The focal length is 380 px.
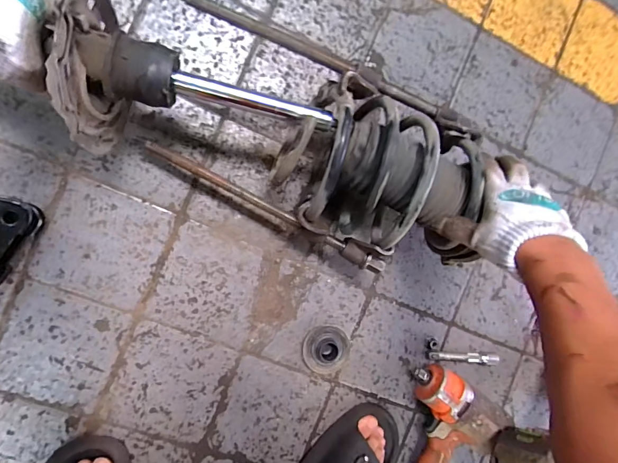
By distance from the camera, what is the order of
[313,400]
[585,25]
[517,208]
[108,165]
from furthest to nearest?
[585,25] > [313,400] > [108,165] > [517,208]

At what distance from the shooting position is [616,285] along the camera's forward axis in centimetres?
74.2

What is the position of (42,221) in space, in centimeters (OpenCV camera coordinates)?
(-35.3, -1.3, 50.5)

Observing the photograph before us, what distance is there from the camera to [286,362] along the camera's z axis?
574mm

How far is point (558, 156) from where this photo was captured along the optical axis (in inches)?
27.01

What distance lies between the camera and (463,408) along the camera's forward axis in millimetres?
559

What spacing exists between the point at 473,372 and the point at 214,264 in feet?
1.517

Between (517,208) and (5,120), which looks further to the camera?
(5,120)

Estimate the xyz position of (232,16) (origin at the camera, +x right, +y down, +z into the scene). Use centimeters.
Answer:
(-8.0, -22.4, 39.8)

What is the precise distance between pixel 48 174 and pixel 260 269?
1.009 feet

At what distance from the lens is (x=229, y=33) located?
54.5 cm

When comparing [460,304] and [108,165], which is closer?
[108,165]

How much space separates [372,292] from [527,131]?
40.5 centimetres

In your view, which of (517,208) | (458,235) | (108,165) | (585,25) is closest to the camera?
(517,208)

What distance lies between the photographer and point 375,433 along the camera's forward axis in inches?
22.86

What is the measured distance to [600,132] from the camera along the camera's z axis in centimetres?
72.6

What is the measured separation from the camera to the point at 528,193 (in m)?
0.421

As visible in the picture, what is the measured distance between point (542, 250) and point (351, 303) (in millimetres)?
298

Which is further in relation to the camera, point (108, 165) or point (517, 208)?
point (108, 165)

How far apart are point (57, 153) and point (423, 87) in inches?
21.35

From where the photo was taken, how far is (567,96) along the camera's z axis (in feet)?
2.293

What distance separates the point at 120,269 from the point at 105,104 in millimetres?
220

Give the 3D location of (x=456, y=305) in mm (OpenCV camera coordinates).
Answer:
(245, 123, 635)
